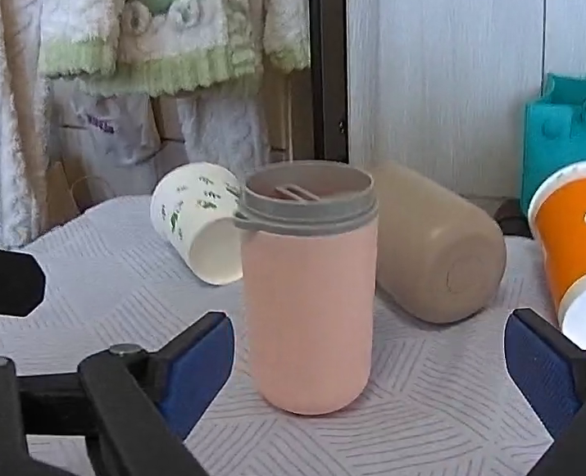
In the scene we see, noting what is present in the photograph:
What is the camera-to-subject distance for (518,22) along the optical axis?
94.2 centimetres

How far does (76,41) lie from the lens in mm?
728

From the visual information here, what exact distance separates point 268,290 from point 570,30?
2.901 feet

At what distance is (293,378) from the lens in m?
0.282

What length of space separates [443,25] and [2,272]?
97.9cm

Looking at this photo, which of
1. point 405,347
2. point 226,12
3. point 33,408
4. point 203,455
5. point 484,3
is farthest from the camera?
point 484,3

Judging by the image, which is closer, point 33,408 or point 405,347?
point 33,408

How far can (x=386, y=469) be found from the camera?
257 millimetres

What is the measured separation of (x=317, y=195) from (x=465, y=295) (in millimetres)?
126

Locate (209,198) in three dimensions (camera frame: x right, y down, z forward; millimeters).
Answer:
(-59, -27, 425)

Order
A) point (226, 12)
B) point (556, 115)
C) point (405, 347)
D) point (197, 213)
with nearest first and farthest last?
point (405, 347)
point (197, 213)
point (556, 115)
point (226, 12)

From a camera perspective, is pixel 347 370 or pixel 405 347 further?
pixel 405 347

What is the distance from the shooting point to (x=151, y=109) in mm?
1391

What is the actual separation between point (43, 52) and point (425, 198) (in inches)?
24.63

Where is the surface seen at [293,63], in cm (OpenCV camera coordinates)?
(-0.2, -30.3, 103.8)

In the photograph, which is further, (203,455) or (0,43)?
(0,43)

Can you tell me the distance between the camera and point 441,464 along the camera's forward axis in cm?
25.5

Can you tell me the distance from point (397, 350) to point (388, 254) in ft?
0.194

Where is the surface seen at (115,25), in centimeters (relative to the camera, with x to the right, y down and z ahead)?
(-24.0, -27.4, 75.1)

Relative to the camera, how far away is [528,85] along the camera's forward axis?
975 mm

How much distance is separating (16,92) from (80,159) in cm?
54.2

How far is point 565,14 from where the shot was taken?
2.971 ft

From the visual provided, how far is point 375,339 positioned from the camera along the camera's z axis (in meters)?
0.355
